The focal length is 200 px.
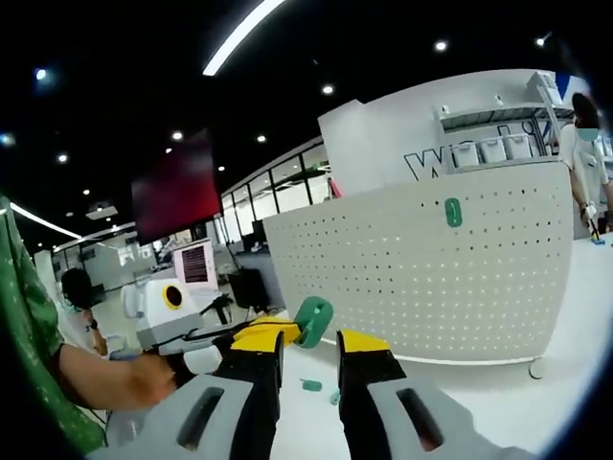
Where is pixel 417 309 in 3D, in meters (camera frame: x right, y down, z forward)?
(0.202, 0.135, 0.326)

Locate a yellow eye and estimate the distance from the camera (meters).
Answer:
(172, 297), 0.167 meters

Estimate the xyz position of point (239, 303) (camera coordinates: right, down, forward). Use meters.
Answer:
(-1.025, 0.971, 2.740)

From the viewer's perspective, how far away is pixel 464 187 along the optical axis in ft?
0.758

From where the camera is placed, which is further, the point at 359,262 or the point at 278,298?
the point at 278,298

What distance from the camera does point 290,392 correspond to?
0.344 m

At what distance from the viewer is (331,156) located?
2798 millimetres

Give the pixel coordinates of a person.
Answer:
(584, 163)

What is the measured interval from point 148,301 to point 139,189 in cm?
94.4

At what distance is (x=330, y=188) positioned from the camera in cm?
273.3

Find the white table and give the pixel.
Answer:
[536,402]

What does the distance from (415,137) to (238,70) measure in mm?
2436

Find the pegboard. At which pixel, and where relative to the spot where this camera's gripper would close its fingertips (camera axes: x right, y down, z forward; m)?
[431,278], offset (0.198, 0.016, 0.171)

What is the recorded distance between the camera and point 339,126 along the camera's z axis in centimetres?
262.0

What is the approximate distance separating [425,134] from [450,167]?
858 millimetres

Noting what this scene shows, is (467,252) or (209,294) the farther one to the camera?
(209,294)

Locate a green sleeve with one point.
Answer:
[29, 335]

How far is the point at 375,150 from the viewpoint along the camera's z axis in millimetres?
2483

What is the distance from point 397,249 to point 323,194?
3.683m

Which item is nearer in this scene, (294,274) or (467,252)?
(467,252)

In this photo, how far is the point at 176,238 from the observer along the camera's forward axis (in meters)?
4.006

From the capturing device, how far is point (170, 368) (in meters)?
0.127
